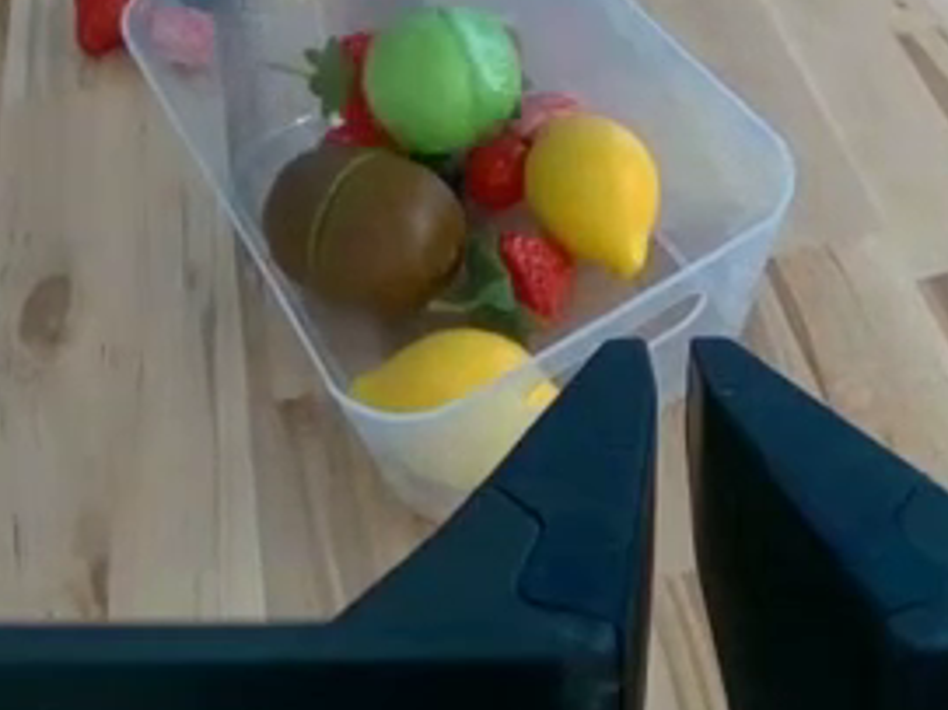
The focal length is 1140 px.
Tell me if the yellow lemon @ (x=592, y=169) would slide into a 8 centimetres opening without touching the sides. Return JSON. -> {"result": true}
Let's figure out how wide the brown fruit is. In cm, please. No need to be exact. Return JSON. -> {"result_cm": 6}
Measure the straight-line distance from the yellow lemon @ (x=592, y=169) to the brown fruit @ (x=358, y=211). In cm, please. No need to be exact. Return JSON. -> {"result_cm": 8}
